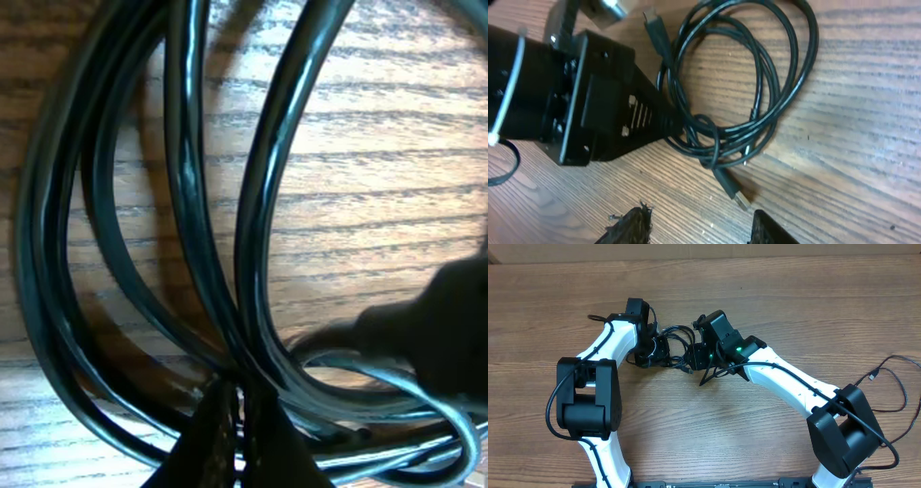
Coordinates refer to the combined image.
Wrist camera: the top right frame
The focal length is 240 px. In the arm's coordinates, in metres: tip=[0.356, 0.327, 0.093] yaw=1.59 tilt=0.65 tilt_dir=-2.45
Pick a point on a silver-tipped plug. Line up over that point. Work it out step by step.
Silver-tipped plug: at (732, 188)
Spot straight below the gripper: (759, 186)
Offset right in the image: about -0.020 m
Offset up in the image: about -0.003 m
Image right, in the arm's axes = (cos(yaw), sin(yaw)) = (cos(1.59), sin(1.59)) = (-0.019, 1.000)
Image up, in the arm's axes = (-sin(yaw), cos(yaw)) = (-1.000, -0.019)
Move = offset right * image right + offset up * image up = -0.020 * (-0.019, 1.000) + (-0.003) * (-1.000, -0.019) = (0.003, -0.020) m
Target = tip + move = (0.356, 0.327) + (0.003, -0.020) = (0.359, 0.307) m
Length of the move = sqrt(0.003^2 + (-0.020)^2) = 0.02022 m
Already lined up (within 0.02 m)? 0.02022 >= 0.02, so no
